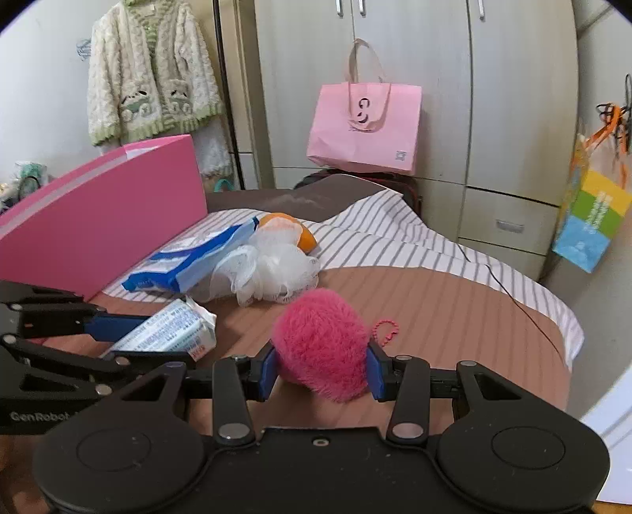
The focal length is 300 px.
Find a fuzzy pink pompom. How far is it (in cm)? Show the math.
Location: (322, 342)
Endpoints: (271, 340), (367, 347)
Span in the image = √((367 − 271)² + (347 − 340)²) = 96 px
Physical span ≈ 3.8 cm
Distance = focal length × physical span / span in the image = 300 × 3.8 / 96 = 11.9 cm
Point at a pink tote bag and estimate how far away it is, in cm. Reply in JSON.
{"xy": [365, 127], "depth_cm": 67.7}
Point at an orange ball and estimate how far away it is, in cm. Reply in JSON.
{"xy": [307, 242], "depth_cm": 23.5}
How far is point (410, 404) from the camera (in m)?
0.066
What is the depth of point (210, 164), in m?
1.077
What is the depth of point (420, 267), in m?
0.224
